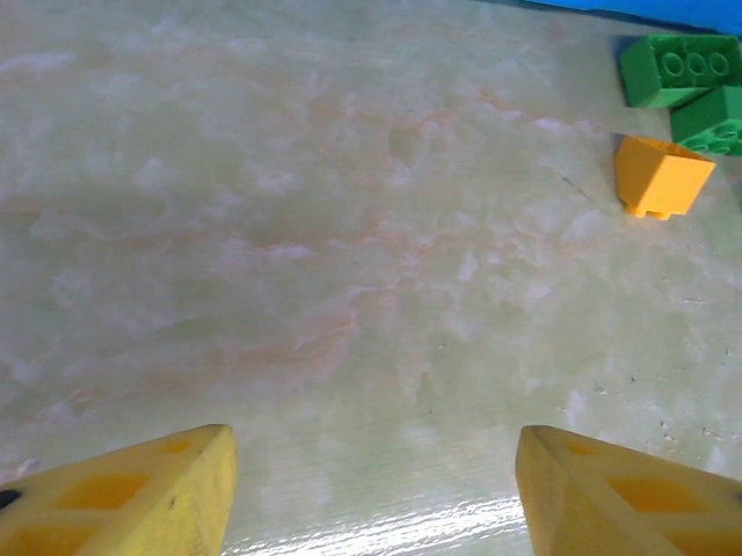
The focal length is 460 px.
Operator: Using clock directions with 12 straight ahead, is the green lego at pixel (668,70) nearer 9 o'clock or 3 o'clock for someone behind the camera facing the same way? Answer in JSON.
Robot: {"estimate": "3 o'clock"}
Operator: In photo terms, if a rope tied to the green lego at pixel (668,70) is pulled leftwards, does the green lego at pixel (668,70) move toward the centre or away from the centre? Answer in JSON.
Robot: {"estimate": "toward the centre"}
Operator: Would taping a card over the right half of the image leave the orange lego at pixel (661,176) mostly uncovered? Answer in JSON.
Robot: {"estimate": "no"}
